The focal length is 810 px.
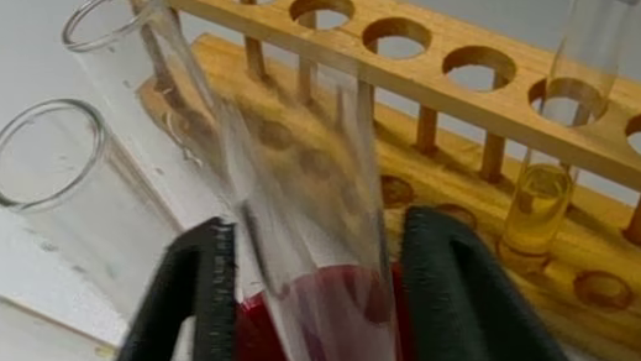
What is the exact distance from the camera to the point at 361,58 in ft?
0.864

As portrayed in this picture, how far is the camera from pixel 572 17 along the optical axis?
22.5 centimetres

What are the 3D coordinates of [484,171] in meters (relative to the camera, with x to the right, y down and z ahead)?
(0.064, -0.003, 0.325)

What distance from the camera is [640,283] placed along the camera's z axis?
0.288m

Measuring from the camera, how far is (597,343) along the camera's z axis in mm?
280

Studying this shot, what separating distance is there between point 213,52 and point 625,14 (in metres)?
0.216

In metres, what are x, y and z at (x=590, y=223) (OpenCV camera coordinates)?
(0.101, 0.017, 0.311)

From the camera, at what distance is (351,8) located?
287 mm

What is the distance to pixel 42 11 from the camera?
0.452m

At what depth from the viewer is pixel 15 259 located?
320 mm

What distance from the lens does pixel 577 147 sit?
236 millimetres

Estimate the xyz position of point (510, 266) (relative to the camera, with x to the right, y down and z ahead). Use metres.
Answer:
(0.068, 0.032, 0.296)

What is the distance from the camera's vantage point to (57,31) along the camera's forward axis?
0.438 metres
